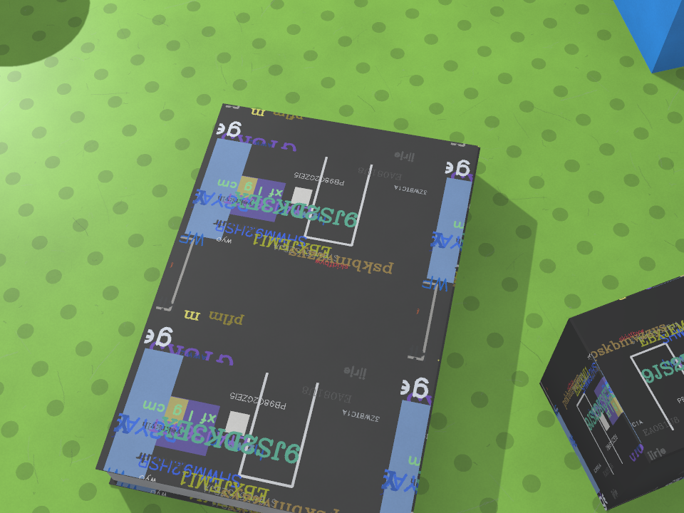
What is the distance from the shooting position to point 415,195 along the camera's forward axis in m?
0.459

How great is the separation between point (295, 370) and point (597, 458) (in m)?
0.134

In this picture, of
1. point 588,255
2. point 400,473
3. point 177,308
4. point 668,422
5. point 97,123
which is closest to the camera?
point 668,422

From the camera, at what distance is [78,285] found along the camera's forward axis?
467 mm

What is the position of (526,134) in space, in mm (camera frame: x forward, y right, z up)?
(504, 99, 65)

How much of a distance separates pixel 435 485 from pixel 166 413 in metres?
0.122

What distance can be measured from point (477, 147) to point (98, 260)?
19.7 centimetres

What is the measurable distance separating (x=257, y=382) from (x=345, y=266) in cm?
6.9

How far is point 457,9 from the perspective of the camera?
1.796ft

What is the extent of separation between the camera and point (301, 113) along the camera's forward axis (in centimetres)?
51.4

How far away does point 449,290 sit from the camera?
43.4 centimetres

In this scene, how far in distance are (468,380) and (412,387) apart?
39mm

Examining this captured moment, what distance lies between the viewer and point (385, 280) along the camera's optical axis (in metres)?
0.437

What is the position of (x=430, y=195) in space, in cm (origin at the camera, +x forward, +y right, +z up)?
(45.8, 4.3, 3.0)

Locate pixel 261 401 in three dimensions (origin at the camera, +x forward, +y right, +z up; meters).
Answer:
(0.410, -0.035, -0.063)

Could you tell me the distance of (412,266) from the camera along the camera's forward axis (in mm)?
440

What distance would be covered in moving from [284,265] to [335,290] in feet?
0.089

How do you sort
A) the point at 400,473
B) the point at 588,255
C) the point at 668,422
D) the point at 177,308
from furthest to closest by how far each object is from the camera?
1. the point at 588,255
2. the point at 177,308
3. the point at 400,473
4. the point at 668,422

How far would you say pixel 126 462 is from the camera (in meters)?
0.399

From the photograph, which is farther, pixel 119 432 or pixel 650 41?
pixel 650 41

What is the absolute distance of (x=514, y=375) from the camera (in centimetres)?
44.0
